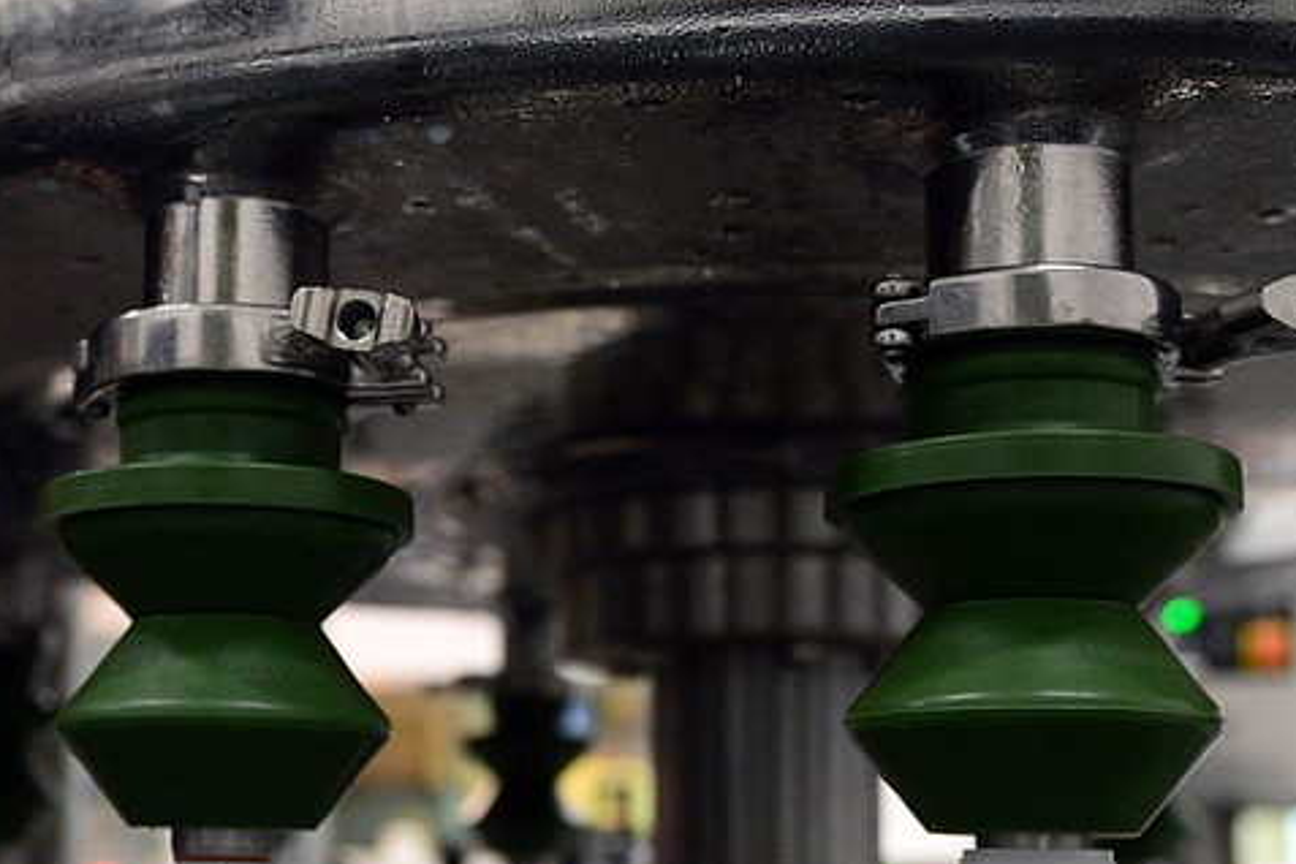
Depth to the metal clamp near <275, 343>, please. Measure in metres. 0.834 m
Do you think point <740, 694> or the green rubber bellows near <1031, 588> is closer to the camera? The green rubber bellows near <1031, 588>
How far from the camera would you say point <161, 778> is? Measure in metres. 0.825 m
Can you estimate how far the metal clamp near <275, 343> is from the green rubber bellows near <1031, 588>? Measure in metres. 0.212 m
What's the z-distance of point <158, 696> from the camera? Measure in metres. 0.815 m
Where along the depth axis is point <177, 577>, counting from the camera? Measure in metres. 0.824 m
